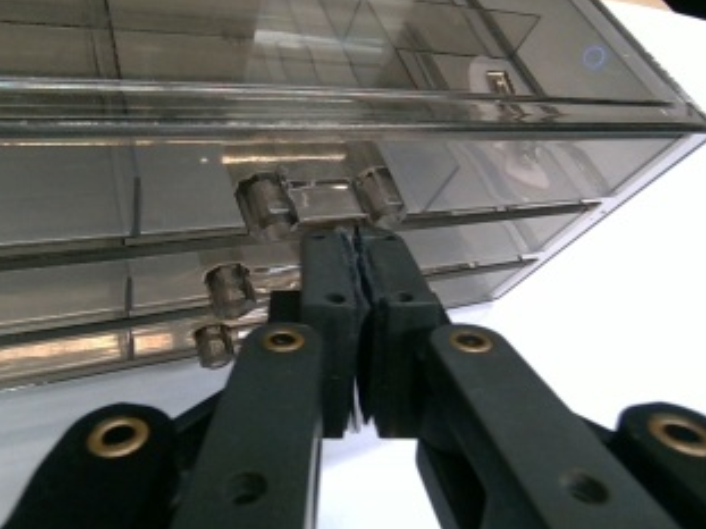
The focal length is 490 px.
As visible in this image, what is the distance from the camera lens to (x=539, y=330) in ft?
0.735

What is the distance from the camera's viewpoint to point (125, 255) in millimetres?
102

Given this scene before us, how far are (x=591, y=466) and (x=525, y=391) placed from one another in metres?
0.013

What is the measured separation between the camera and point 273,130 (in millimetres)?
86

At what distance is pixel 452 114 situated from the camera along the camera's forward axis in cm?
10.5

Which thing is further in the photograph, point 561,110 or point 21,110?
point 561,110

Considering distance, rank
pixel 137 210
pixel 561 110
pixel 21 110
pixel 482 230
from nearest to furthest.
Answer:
1. pixel 21 110
2. pixel 137 210
3. pixel 561 110
4. pixel 482 230

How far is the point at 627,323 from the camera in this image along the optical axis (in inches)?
9.79

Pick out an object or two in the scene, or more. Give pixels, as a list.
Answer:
- latch (325, 200)

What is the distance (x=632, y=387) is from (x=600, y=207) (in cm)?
10.3

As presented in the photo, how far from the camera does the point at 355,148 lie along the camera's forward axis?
85 millimetres

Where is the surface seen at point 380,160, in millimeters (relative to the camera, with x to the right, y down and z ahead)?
(5, -19, 90)

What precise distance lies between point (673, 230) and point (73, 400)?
12.77 inches

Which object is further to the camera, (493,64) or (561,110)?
(493,64)

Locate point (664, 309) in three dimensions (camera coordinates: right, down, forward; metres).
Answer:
(0.158, 0.023, 0.265)

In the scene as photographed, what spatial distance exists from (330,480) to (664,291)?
0.213m

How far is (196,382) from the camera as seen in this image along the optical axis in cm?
15.5

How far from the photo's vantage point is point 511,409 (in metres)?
0.063
